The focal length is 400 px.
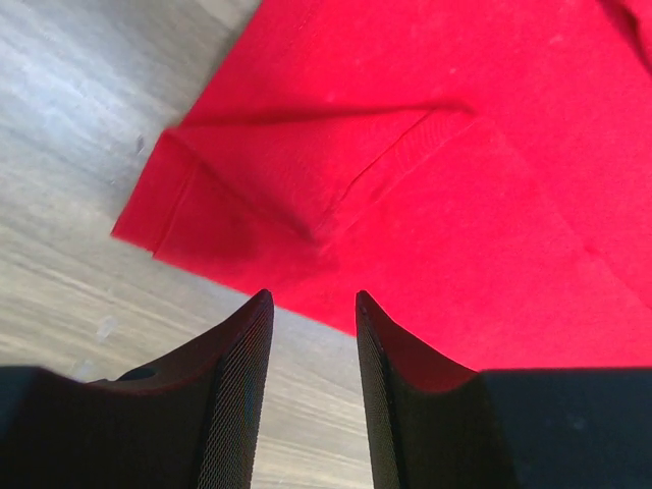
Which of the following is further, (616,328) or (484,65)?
(616,328)

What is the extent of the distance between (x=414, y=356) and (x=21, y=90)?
0.14 metres

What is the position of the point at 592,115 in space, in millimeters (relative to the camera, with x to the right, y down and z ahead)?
(116, -59, 173)

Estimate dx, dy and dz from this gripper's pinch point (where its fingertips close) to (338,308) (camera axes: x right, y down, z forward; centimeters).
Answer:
(1.1, 1.0, 4.4)

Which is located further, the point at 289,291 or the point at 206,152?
the point at 289,291

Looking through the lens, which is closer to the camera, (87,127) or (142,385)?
(142,385)

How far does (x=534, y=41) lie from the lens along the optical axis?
0.487 feet

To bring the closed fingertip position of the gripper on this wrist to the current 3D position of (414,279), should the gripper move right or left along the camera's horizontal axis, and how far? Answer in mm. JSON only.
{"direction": "right", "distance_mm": 48}

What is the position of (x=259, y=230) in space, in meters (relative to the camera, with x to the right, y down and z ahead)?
(-0.028, -0.007, 0.159)

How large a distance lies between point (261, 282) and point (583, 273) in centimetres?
18.5

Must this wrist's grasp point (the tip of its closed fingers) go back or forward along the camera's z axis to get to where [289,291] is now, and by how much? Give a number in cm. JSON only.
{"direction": "forward", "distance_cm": 3.0}

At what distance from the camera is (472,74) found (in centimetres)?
14.9

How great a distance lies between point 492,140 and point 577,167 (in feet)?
0.18

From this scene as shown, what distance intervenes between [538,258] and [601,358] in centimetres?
13.4

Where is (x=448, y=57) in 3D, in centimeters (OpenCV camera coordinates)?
(4.3, -6.9, 14.3)

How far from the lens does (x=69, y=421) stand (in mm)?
40

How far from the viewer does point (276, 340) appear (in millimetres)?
201

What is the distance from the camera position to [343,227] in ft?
0.55

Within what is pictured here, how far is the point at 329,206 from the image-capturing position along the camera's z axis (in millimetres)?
160

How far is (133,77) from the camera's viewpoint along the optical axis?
0.12m

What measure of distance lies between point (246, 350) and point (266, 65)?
9.0 centimetres

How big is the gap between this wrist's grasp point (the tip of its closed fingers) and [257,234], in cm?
3.5

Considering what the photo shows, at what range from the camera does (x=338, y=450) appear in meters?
0.27

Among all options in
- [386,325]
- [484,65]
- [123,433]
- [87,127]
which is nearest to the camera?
[123,433]

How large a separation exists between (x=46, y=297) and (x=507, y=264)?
212mm

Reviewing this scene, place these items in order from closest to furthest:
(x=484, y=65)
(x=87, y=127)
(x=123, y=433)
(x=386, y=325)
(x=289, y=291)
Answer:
(x=123, y=433) → (x=386, y=325) → (x=87, y=127) → (x=484, y=65) → (x=289, y=291)

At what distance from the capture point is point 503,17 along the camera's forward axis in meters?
0.14
